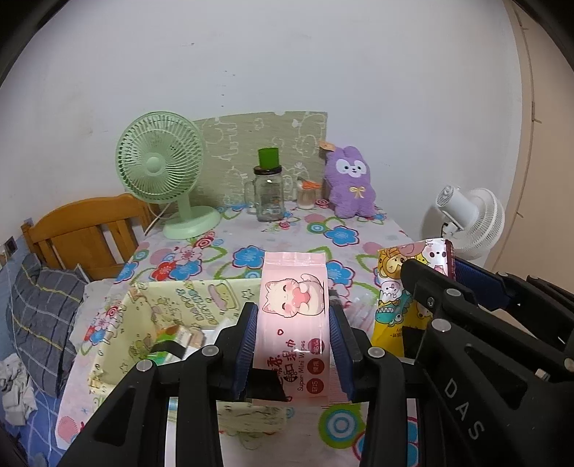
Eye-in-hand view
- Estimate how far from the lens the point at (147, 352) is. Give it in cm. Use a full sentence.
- The point at (147, 352) has a depth from the camera of 22.5 cm.
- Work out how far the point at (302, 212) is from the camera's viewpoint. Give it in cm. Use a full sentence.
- From where the picture was taken, the point at (302, 212) is about 63.2 cm away.
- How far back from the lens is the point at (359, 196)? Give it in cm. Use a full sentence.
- The distance between the lens and the point at (359, 196) is 57.8 cm.
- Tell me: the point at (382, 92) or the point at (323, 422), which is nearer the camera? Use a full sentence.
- From the camera's viewpoint, the closer of the point at (382, 92) and the point at (323, 422) is the point at (323, 422).
